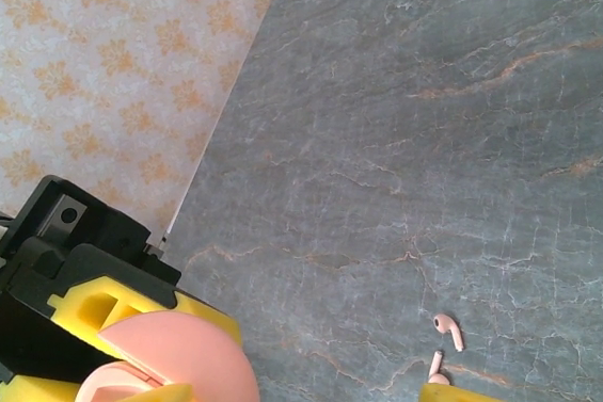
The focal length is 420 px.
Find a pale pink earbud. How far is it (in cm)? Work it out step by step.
Position in the image: (444, 323)
Edge pixels: (436, 315), (463, 343)
Span in pixels = sqrt((463 - 436)**2 + (343 - 315)**2) = 39 px
Real span ~ 3.0 cm
Depth = focal length * real span / span in pixels = 420 * 3.0 / 39 = 32.3 cm
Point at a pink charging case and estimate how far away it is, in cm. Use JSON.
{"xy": [169, 347], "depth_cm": 11.1}
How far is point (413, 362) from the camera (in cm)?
35.7
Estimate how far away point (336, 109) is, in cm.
49.9
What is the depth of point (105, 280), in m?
0.129
